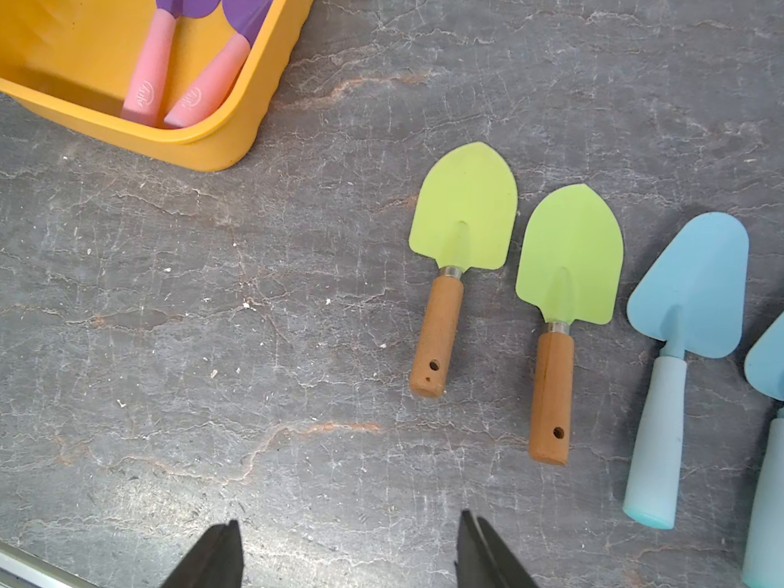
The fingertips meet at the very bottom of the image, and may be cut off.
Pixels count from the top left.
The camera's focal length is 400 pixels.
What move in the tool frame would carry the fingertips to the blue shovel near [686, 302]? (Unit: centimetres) 23.9 right, 2.2 down, 19.8 forward
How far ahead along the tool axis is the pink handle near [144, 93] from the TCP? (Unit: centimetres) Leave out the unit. 29.6
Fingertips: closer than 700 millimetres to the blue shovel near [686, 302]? yes
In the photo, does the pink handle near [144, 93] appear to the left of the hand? yes
